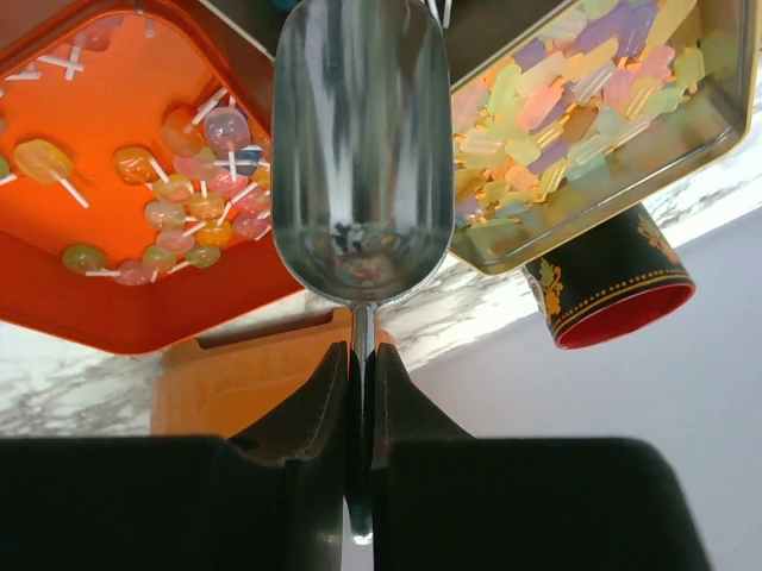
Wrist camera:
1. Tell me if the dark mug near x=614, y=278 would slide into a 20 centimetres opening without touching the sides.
yes
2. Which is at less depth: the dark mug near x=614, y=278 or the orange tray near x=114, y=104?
the orange tray
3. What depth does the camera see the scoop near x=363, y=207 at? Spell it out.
twelve centimetres
